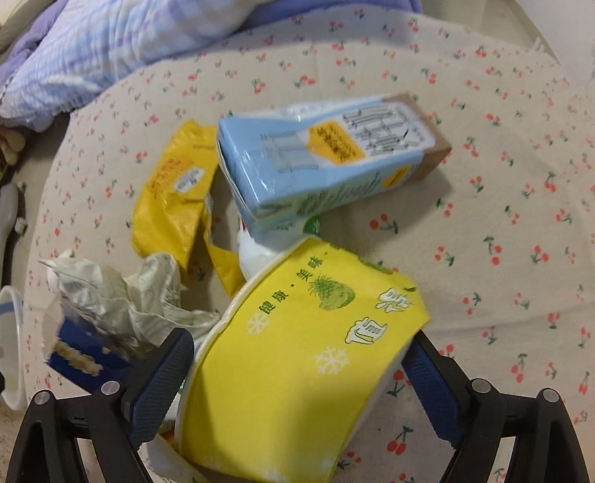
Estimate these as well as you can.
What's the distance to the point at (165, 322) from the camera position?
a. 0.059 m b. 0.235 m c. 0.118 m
c
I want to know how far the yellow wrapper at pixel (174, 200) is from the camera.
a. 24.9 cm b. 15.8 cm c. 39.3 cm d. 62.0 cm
b
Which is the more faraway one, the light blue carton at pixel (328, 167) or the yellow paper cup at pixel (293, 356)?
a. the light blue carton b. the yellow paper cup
a
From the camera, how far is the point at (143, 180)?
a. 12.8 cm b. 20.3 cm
b
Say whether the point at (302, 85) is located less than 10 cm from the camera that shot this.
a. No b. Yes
a
